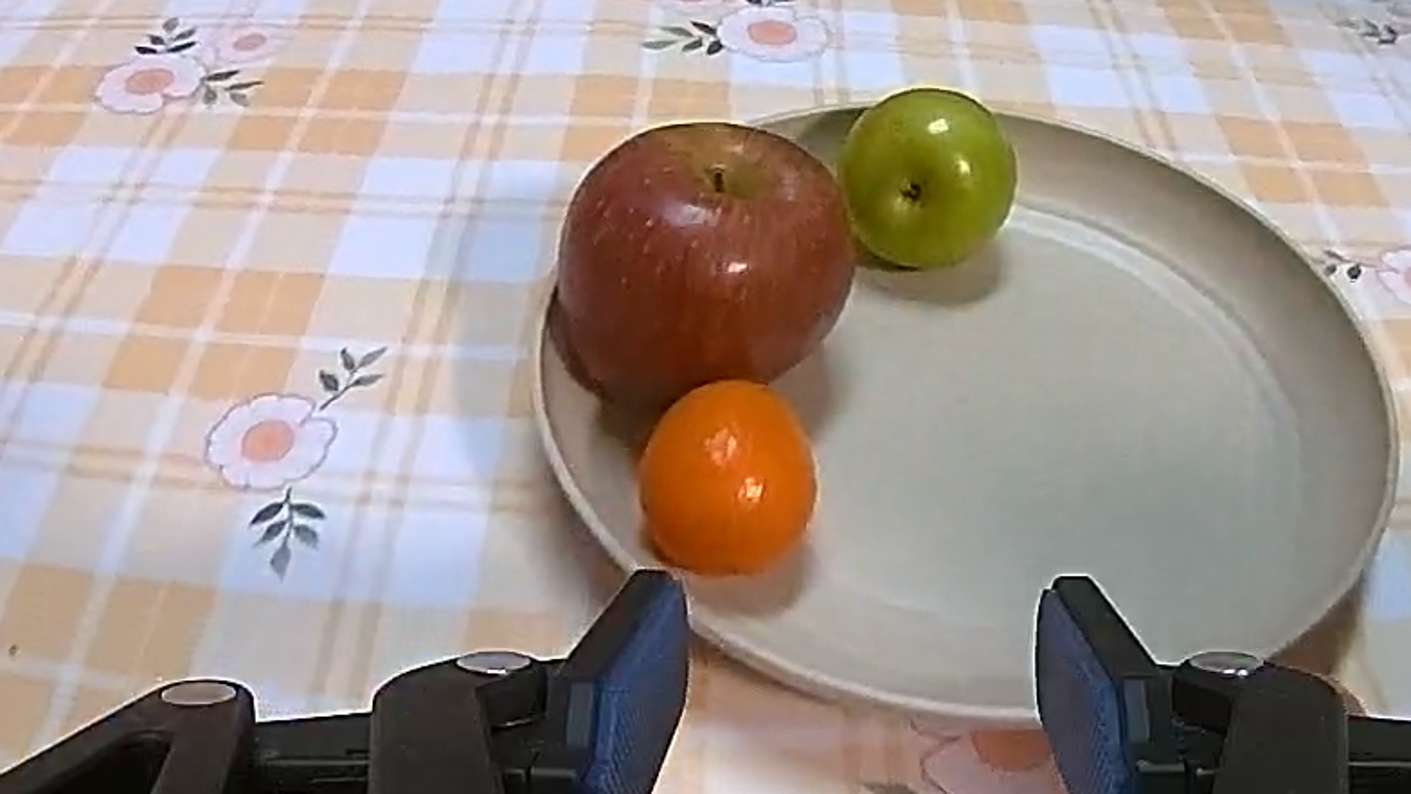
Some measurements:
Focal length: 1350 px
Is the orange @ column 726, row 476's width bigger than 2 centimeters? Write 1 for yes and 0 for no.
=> 1
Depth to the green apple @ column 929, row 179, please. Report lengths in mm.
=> 330 millimeters
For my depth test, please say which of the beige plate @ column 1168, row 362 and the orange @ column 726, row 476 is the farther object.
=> the beige plate
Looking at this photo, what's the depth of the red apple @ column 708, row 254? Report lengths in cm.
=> 27.3 centimeters
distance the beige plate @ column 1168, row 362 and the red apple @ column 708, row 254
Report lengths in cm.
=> 12.7 centimeters
